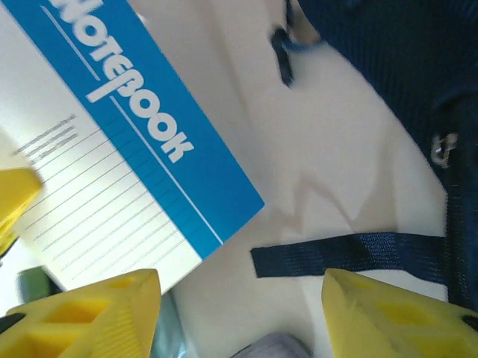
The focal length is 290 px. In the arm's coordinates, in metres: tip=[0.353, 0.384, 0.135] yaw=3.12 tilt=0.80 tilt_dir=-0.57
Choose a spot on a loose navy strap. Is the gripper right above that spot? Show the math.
Loose navy strap: pixel (351, 254)
Going straight down, the gripper lands at: (368, 220)
Error right in the image ≈ -0.009 m
Error up in the image ≈ -0.024 m
Image right, in the arm's axes = (cos(yaw), sin(yaw)) = (cos(3.12), sin(3.12)) = (-1.000, 0.022)
Image up, in the arm's axes = (-sin(yaw), cos(yaw)) = (-0.022, -1.000)
Move = error right × image right + error up × image up = -0.009 × (-1.000, 0.022) + (-0.024) × (-0.022, -1.000) = (0.010, 0.024) m
New position = tip + move = (0.353, 0.384) + (0.010, 0.024) = (0.363, 0.408) m
Distance to move = √(0.010² + 0.024²) = 0.026 m
Lined up (within 0.02 m)? 0.026 ≥ 0.02, so no
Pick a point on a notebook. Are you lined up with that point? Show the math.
Notebook: pixel (128, 149)
Going straight down, the gripper lands at: (368, 220)
Error right in the image ≈ -0.111 m
Error up in the image ≈ 0.044 m
Image right, in the arm's axes = (cos(yaw), sin(yaw)) = (cos(3.12), sin(3.12)) = (-1.000, 0.022)
Image up, in the arm's axes = (-sin(yaw), cos(yaw)) = (-0.022, -1.000)
Move = error right × image right + error up × image up = -0.111 × (-1.000, 0.022) + 0.044 × (-0.022, -1.000) = (0.110, -0.046) m
New position = tip + move = (0.353, 0.384) + (0.110, -0.046) = (0.463, 0.338) m
Distance to move = √(0.110² + (-0.046)²) = 0.119 m
Lined up (within 0.02 m)? 0.119 ≥ 0.02, so no
